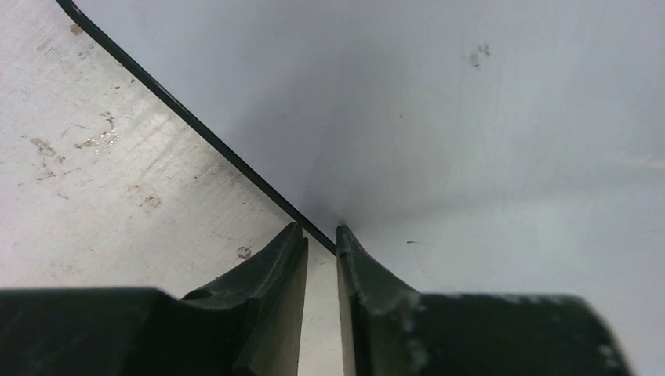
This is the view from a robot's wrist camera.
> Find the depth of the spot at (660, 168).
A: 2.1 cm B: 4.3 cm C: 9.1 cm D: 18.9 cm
D: 18.9 cm
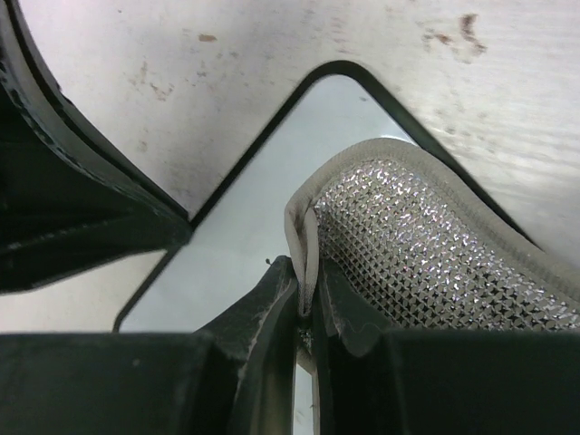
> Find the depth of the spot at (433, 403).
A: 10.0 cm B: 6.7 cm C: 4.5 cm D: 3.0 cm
D: 3.0 cm
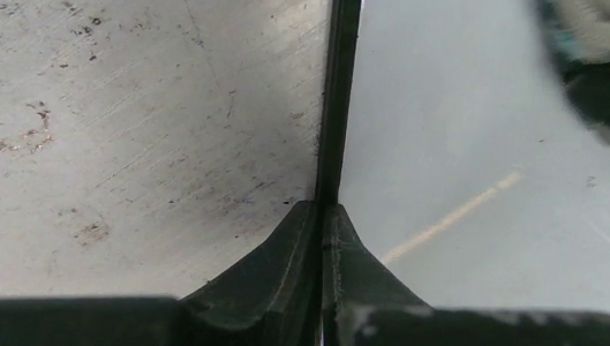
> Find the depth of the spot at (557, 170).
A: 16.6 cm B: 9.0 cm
A: 16.6 cm
